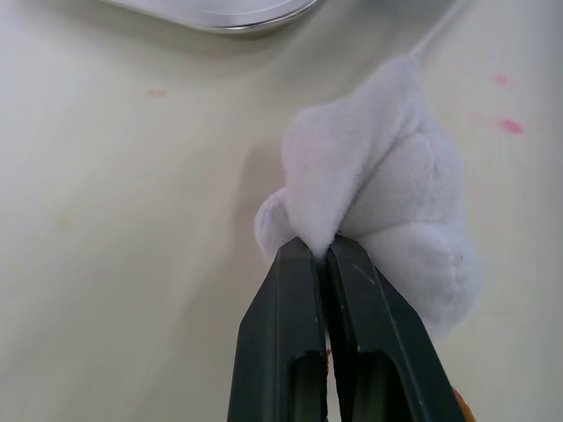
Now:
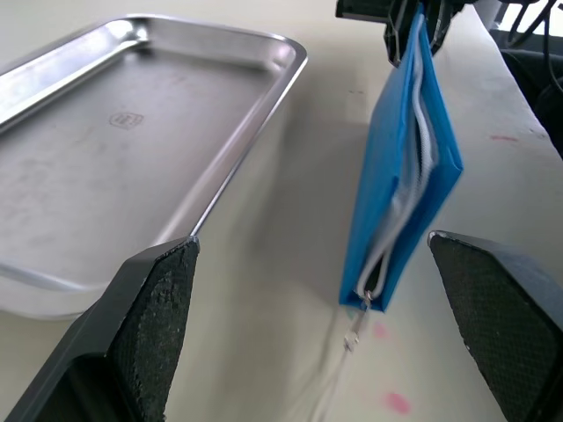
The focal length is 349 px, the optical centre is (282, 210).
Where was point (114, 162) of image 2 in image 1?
out of view
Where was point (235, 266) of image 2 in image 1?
[370, 32]
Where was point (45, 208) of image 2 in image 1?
out of view
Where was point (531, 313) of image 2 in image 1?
on the gripper
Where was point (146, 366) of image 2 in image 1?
on the gripper
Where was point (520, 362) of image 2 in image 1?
on the gripper
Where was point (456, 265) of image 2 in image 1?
on the gripper
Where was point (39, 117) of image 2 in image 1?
out of view
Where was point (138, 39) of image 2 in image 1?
out of view
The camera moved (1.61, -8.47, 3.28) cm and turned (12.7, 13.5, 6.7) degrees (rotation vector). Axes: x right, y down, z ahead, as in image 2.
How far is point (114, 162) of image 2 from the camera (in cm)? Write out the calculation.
In image 1: out of view, so can't triangulate
Estimated depth ~ 23.7 cm
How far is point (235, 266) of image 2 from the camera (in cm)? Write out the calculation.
In image 1: (370, 32)
Lens distortion: small
Without the rotation = (370, 32) rotated by (-12.7, -13.5, -6.7) degrees = (267, 120)
Parallax in y = 120 - 266 = -146 px
Pixels from centre = 120 - 210 = -90 px
Depth = (focal length * move down - pixels from centre * move ahead) / parallax = (349 * (-8.47) - (-90) * 3.28) / (-146) = (-2956.03 - (-295.2)) / (-146) = -2660.83 / (-146) = 18.2 cm
